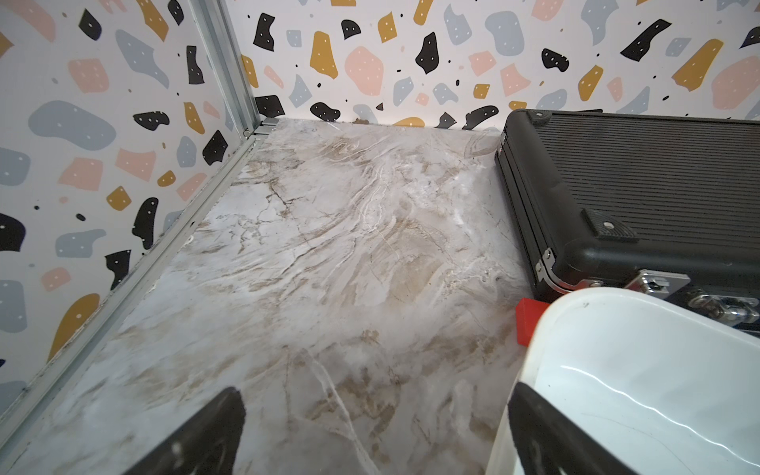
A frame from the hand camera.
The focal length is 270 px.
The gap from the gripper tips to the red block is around 140mm.
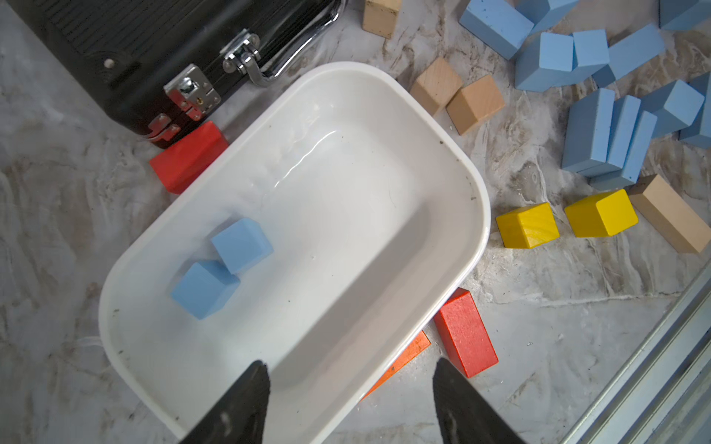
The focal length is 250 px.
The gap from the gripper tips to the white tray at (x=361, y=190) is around 154mm.
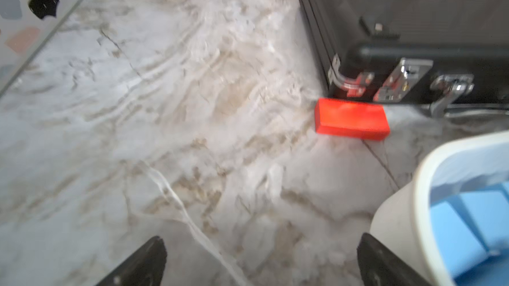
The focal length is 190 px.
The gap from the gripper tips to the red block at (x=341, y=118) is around 120mm.
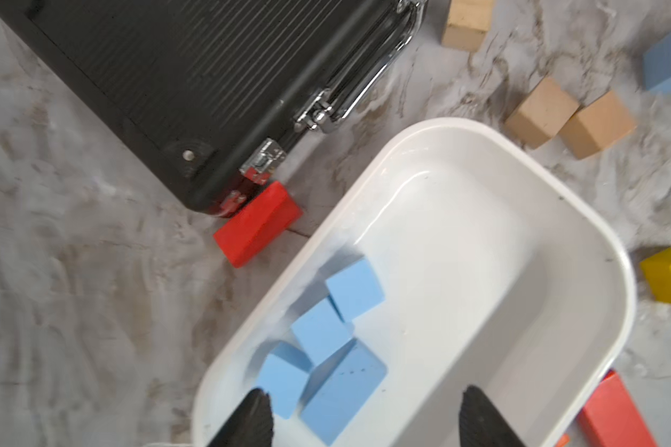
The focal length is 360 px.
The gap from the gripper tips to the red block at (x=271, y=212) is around 179mm.
